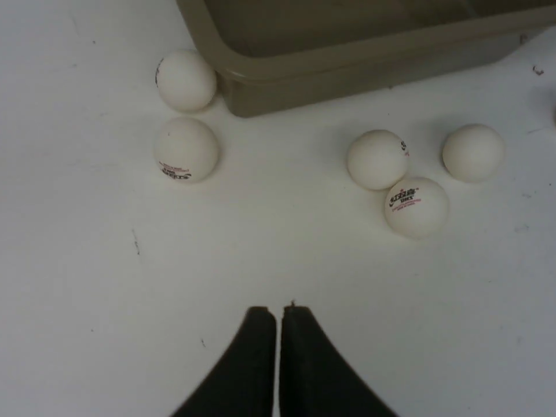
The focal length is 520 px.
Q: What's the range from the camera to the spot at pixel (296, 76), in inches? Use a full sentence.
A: Seen from the camera, the spot at pixel (296, 76) lies at a depth of 11.1 inches.
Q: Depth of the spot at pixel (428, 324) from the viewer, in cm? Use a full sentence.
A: The estimated depth of the spot at pixel (428, 324) from the camera is 33.3 centimetres.
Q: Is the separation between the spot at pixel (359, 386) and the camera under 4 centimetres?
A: no
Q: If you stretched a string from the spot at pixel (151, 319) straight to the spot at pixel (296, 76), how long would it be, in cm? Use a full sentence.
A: The actual distance between the spot at pixel (151, 319) and the spot at pixel (296, 76) is close to 15.9 centimetres.
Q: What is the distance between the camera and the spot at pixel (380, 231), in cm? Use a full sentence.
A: The camera is separated from the spot at pixel (380, 231) by 35.5 centimetres.
